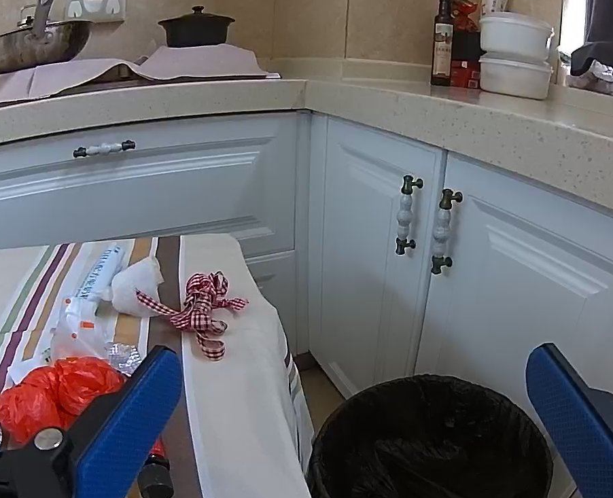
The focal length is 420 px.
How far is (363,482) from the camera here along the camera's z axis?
1.599 feet

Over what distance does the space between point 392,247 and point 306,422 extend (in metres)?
0.338

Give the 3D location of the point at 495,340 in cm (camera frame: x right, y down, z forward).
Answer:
(24.1, 12.2, 49.6)

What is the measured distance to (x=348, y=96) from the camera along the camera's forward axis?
662mm

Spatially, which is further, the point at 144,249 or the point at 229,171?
the point at 229,171

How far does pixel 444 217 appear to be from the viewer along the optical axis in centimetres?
51.1

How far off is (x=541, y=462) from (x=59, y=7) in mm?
1460

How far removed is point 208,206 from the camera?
2.760 ft

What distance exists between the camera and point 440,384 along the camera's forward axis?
523 mm

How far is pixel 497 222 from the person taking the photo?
465 mm

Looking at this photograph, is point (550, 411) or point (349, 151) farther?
point (349, 151)

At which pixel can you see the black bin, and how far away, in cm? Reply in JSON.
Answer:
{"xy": [427, 473], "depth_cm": 50.0}

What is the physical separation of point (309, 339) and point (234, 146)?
1.805ft

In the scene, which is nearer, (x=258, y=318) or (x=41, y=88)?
(x=258, y=318)

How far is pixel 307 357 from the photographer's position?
1128 millimetres

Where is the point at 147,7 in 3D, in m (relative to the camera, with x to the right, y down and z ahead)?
(-0.511, -0.726, 1.065)

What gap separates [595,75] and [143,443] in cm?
101.0

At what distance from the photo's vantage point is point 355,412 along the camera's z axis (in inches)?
19.97
